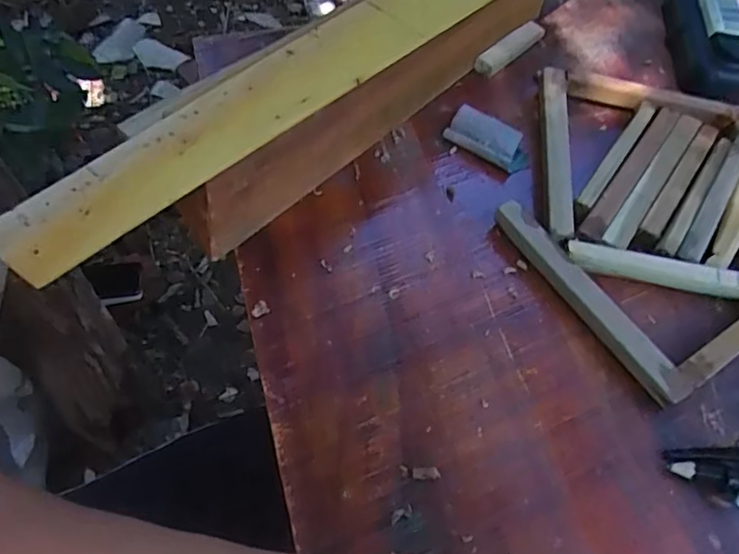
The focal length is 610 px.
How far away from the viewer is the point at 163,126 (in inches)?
10.20

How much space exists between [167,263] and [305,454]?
3.787 feet

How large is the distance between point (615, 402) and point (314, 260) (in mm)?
154

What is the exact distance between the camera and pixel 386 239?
310 mm

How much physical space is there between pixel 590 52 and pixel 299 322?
11.50 inches

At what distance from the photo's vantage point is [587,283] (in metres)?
0.29

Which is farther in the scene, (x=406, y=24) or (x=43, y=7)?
(x=43, y=7)

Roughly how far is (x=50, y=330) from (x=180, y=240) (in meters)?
0.52

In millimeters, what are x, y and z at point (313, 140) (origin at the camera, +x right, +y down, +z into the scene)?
(-27, -65, 291)

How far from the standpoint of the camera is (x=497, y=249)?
0.31 meters

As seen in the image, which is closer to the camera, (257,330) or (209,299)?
(257,330)

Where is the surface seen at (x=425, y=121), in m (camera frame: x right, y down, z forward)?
(0.033, -0.093, 0.361)

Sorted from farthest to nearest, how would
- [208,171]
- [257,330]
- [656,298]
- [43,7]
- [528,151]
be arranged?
[43,7] > [528,151] > [656,298] > [257,330] > [208,171]

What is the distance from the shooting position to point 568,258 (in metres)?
0.30

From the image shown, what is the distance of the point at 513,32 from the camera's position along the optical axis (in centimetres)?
40.3

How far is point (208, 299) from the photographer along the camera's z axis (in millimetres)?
1293

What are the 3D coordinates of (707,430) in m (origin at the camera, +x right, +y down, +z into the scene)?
(0.149, 0.068, 0.268)

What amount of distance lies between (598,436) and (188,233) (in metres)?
1.24

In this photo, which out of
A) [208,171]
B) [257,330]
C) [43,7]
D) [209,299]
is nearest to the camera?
[208,171]

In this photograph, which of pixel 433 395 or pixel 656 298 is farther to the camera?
pixel 656 298

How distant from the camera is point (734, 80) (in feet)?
1.26

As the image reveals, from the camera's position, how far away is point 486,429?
0.852ft

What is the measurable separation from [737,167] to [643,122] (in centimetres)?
5.8
